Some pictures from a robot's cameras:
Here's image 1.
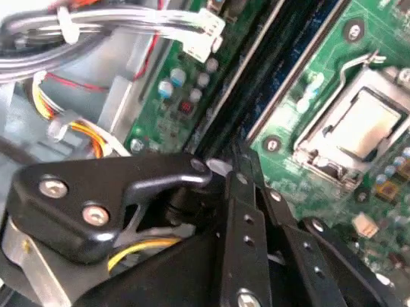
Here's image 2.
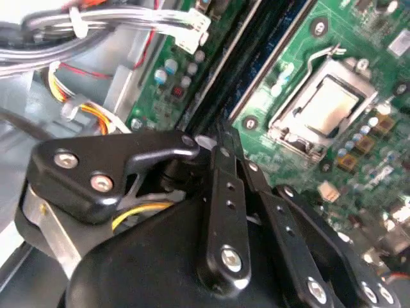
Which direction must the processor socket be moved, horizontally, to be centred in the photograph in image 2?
left
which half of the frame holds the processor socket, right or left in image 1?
right
